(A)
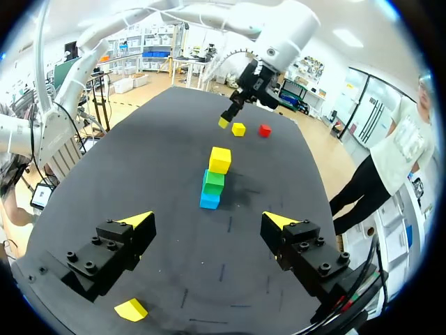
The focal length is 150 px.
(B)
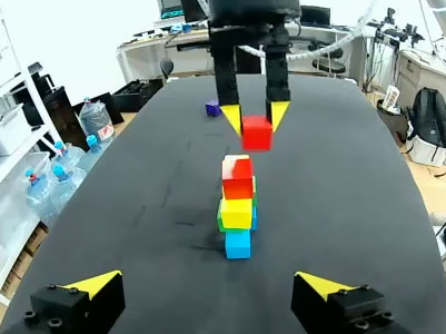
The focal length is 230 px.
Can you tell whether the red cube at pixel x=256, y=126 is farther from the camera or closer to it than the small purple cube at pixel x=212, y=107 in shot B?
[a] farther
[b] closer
[b]

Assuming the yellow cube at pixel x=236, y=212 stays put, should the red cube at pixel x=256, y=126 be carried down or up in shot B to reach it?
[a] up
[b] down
[b]

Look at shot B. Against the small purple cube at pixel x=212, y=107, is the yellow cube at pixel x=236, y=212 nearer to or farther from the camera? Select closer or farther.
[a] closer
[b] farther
[a]

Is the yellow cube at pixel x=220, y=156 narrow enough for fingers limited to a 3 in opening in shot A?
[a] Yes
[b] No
[a]

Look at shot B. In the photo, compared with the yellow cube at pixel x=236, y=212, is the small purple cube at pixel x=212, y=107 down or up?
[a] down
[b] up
[b]

